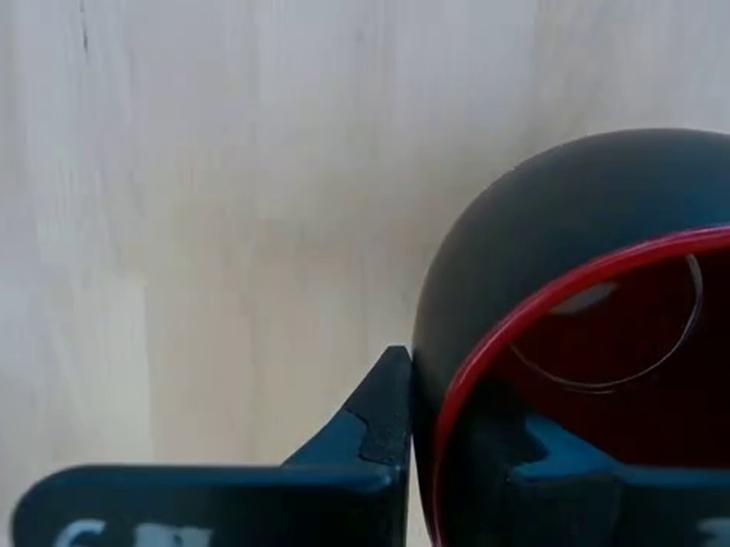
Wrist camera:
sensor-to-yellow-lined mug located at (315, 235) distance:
Not in view.
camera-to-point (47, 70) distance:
187 mm.
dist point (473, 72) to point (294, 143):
69 mm.
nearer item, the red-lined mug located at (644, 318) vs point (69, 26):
The red-lined mug located at (644, 318).
